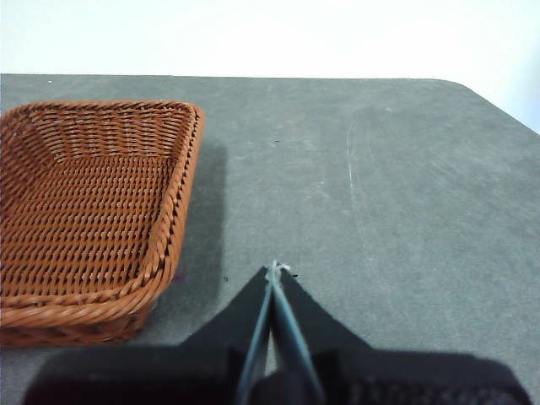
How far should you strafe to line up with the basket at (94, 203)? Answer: left 16.6 cm
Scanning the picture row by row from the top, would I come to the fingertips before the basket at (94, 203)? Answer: no
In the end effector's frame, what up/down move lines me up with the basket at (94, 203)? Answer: down 5.6 cm
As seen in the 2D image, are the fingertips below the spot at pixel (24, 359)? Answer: no
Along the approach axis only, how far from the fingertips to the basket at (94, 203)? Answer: 21.0 cm
